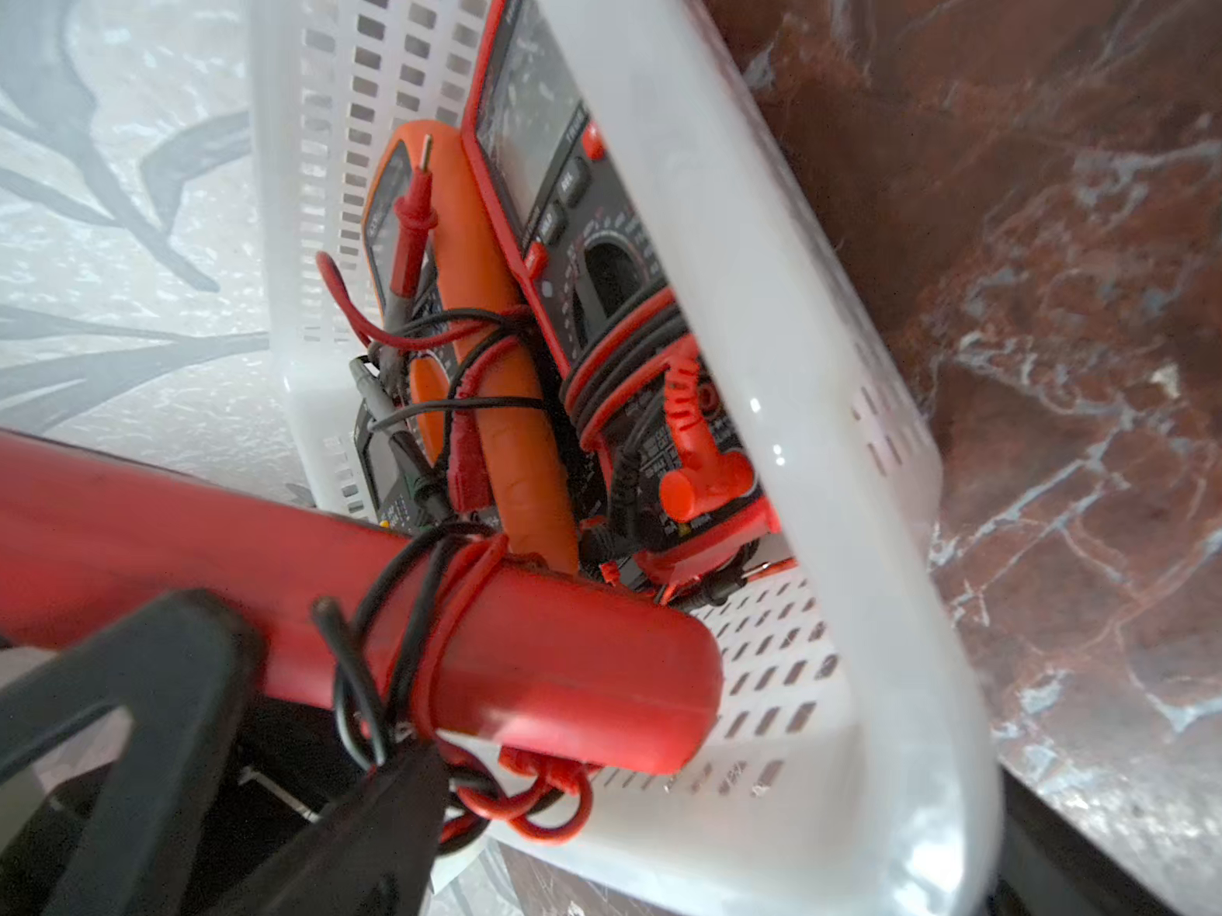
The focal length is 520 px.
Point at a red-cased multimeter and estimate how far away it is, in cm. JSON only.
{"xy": [571, 230], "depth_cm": 15.1}
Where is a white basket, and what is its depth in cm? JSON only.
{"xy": [870, 703], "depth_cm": 5.6}
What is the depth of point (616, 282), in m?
0.141
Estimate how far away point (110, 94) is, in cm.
22.7
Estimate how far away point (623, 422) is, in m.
0.134
